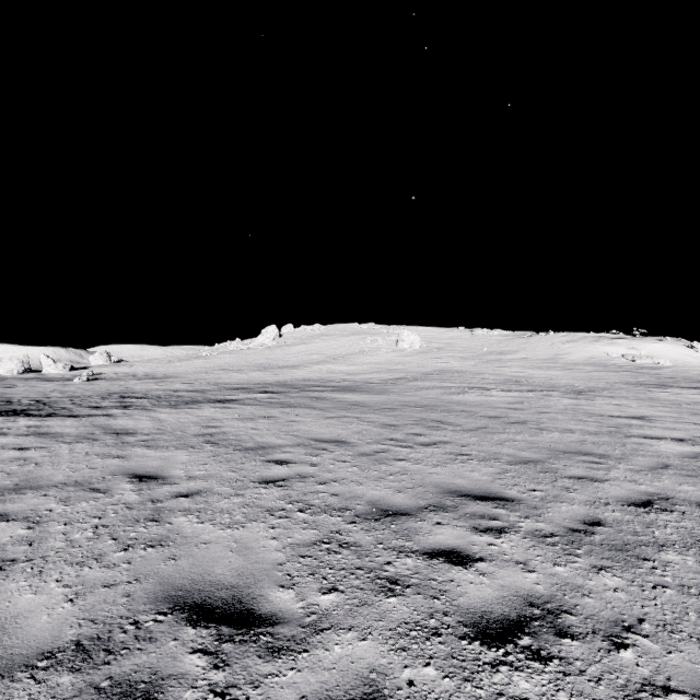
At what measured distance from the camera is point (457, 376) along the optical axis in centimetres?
2539

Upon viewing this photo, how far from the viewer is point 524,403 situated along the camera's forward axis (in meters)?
15.3

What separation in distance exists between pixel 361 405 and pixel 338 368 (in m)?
19.3

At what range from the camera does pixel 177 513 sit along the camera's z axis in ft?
15.6

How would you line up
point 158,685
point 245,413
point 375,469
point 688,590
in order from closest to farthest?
point 158,685
point 688,590
point 375,469
point 245,413

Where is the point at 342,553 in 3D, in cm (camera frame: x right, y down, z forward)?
(-8, 225, 386)

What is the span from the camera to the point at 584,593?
10.7 feet

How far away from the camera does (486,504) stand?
521 cm

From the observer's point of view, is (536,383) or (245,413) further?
(536,383)

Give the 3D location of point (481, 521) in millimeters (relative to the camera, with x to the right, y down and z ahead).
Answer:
(1764, 2291, 4684)

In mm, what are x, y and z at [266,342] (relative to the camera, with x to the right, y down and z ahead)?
(-12745, -1083, 53312)

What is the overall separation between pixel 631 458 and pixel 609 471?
1462 millimetres

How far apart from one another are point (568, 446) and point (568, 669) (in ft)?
23.8

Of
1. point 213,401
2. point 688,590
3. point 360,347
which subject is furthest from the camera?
point 360,347

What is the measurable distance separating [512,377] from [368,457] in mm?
19912

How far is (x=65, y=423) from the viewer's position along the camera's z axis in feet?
34.6

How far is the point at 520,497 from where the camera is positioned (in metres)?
5.52

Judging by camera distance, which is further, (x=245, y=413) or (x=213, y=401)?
(x=213, y=401)

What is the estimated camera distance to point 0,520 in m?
4.50

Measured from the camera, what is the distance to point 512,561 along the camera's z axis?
148 inches

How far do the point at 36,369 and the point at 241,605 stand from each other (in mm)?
56887

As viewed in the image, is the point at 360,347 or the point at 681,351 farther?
the point at 360,347

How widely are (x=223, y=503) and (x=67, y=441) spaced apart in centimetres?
605
